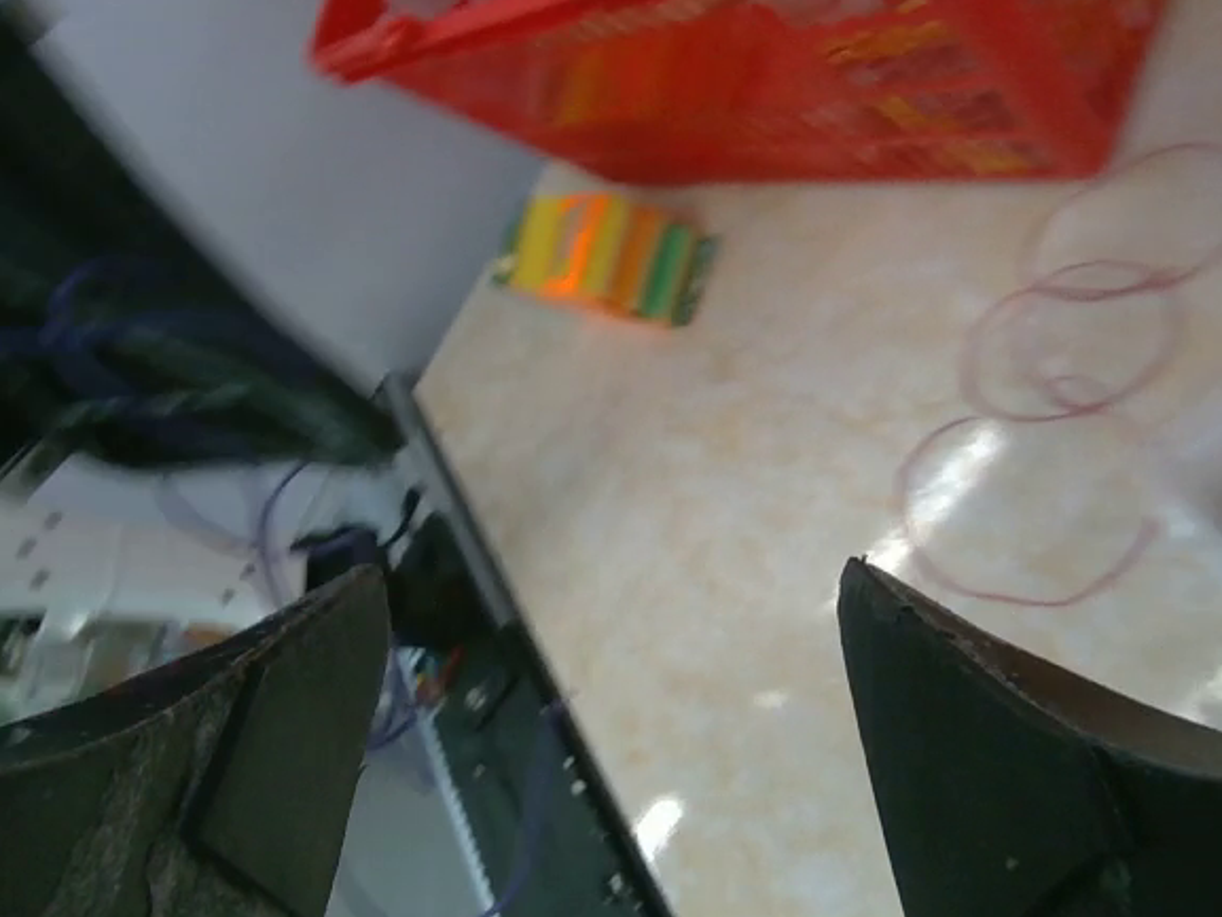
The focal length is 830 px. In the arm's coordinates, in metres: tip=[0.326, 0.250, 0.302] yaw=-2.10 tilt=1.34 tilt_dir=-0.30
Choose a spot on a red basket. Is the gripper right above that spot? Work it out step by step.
Red basket: at (649, 68)
Where the gripper would land: (1095, 700)
Offset right in the image ~ -0.101 m
Offset up in the image ~ 0.291 m
Image right, in the arm's axes = (cos(yaw), sin(yaw)) = (cos(-2.10), sin(-2.10)) = (-0.505, -0.863)
Image up, in the arm's axes = (-sin(yaw), cos(yaw)) = (0.863, -0.505)
Move = offset right * image right + offset up * image up = -0.101 * (-0.505, -0.863) + 0.291 * (0.863, -0.505) = (0.302, -0.060) m
New position = tip + move = (0.326, 0.250) + (0.302, -0.060) = (0.628, 0.190) m
Distance to move = sqrt(0.302**2 + (-0.060)**2) = 0.308 m
Lined up (within 0.02 m)? 0.308 >= 0.02, so no
